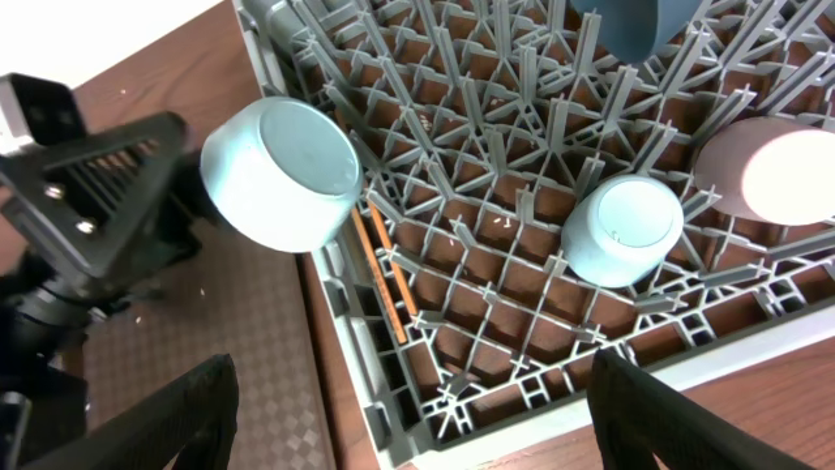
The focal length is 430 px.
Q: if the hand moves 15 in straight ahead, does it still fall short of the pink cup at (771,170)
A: No.
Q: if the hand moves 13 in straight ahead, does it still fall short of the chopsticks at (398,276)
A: No.
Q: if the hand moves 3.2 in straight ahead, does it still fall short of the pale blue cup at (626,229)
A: Yes.
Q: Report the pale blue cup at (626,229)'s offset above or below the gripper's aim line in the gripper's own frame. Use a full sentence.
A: The gripper's vertical error to the pale blue cup at (626,229), expressed in its own frame, is 0.036 m down.
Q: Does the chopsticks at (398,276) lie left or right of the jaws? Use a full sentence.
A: Relative to my fingers, the chopsticks at (398,276) is on my left.
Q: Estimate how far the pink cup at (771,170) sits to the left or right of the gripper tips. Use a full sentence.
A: To line the gripper up with the pink cup at (771,170), it needs to move 0.212 m right.
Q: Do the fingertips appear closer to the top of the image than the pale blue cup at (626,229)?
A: No.
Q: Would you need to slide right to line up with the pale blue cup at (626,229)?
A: Yes.
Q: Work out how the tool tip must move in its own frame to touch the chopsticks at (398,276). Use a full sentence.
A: In the end effector's own frame, reaching the chopsticks at (398,276) takes a move of 0.015 m left, 0.124 m down and 0.261 m forward.
